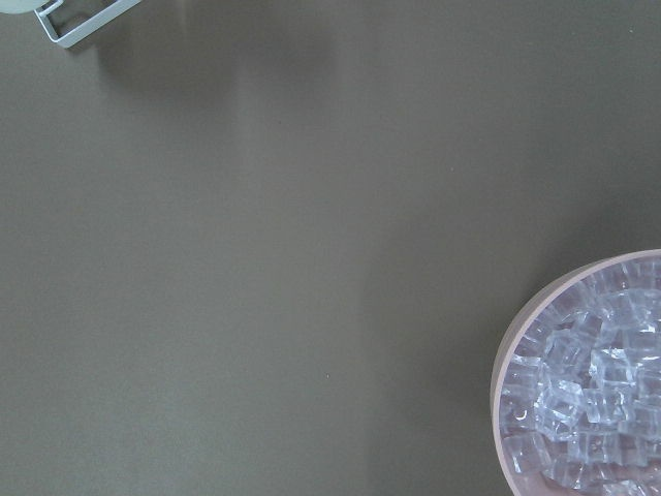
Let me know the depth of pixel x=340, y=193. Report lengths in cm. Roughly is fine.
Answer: 38
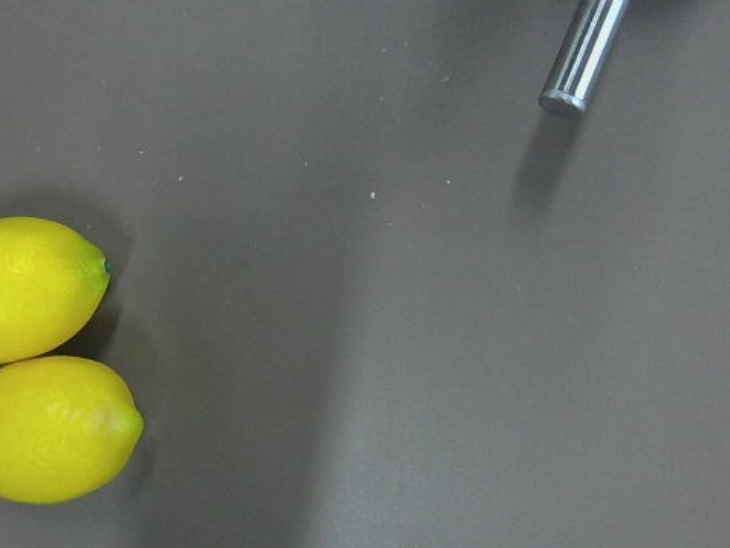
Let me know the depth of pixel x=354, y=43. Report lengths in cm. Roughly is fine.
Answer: 34
